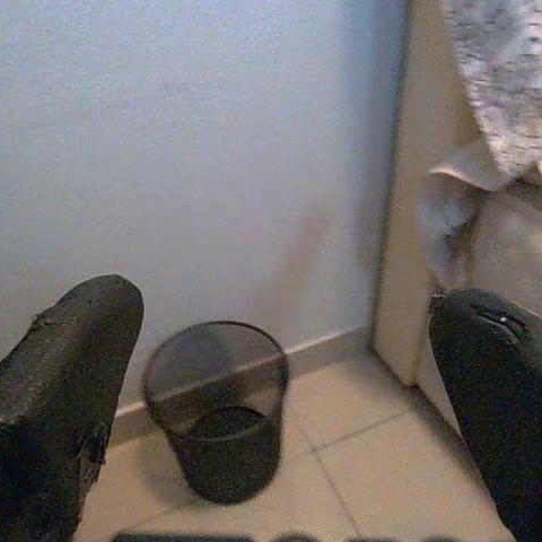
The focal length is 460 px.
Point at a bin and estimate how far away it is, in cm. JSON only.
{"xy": [216, 407], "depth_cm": 95.2}
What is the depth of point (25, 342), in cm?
7.0
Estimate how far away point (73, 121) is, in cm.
60.6
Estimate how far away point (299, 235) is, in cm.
83.2
